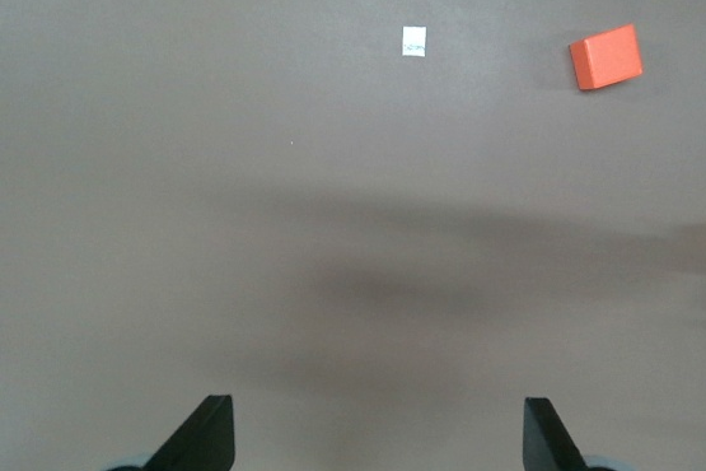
Query: Horizontal and vertical move so the jaws point at the red block at (x=606, y=57)?
Result: right 19.9 centimeters and up 19.3 centimeters
